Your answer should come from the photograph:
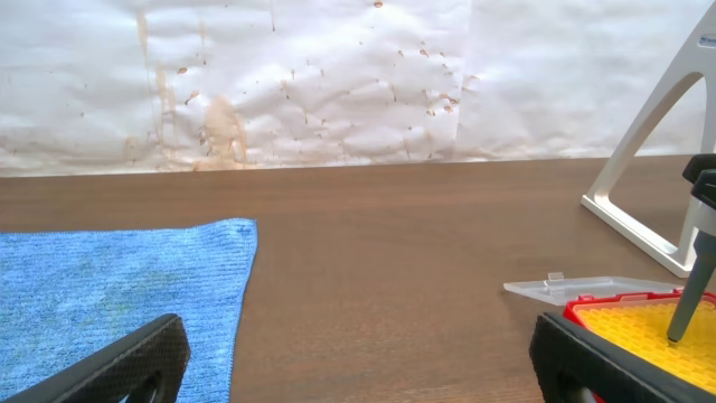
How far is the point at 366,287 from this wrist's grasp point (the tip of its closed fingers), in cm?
27.3

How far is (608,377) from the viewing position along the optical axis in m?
0.066

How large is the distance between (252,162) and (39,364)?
39.3 centimetres

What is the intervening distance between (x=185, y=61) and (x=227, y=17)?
0.090 meters

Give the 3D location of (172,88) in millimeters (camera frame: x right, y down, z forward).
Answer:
(-269, -173, 549)

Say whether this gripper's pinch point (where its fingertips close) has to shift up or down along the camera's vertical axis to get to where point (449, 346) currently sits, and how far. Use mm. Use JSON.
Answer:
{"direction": "down", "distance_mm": 85}

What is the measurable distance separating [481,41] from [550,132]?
0.715 ft

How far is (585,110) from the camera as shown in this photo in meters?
0.643

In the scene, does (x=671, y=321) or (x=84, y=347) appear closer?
(x=671, y=321)

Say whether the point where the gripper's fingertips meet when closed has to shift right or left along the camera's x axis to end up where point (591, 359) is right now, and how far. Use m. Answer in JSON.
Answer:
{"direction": "right", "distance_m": 0.047}

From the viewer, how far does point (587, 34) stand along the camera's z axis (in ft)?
1.917

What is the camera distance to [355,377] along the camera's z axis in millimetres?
277

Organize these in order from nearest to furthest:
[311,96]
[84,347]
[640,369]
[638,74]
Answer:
[640,369] → [84,347] → [311,96] → [638,74]

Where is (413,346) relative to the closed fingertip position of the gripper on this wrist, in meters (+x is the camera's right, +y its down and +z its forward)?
(0.053, 0.085, 0.206)

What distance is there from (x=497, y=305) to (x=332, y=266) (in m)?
0.168

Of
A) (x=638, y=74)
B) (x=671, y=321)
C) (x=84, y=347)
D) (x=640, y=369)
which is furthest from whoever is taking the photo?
(x=638, y=74)

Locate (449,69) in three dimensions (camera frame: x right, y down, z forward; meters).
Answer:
(0.159, -0.213, 0.581)

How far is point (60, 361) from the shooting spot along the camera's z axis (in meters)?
0.280

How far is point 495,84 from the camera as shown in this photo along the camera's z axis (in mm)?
601

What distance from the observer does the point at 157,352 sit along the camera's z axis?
87 mm

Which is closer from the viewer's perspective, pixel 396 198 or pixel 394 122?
pixel 396 198

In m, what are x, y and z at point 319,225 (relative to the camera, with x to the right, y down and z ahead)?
(-0.039, 0.029, 0.462)

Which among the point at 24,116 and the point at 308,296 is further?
the point at 24,116

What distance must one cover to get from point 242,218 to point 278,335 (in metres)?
0.183

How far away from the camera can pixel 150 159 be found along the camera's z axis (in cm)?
59.1

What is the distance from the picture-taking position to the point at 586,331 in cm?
7.9

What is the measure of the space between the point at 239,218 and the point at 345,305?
0.613ft
